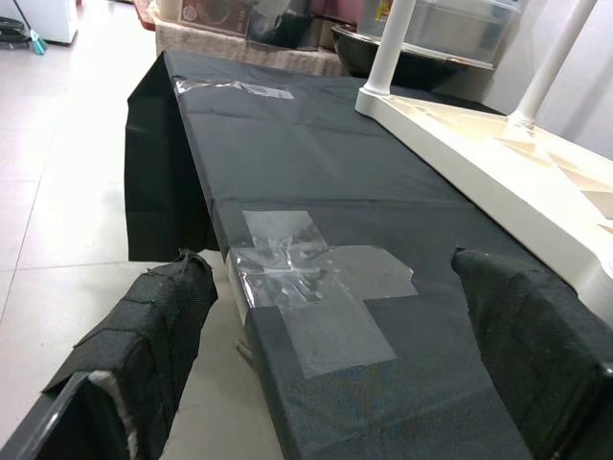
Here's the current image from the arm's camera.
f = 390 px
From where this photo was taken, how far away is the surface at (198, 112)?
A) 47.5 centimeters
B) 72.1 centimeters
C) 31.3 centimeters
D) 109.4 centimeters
A

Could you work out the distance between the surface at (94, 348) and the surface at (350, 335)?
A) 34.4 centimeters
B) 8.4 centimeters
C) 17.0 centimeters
C

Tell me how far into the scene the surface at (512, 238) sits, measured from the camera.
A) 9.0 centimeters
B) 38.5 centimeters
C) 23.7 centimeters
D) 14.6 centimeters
B

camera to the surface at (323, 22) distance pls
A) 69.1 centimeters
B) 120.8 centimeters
B

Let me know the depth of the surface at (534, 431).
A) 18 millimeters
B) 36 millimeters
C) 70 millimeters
C

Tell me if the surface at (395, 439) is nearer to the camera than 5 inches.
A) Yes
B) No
B

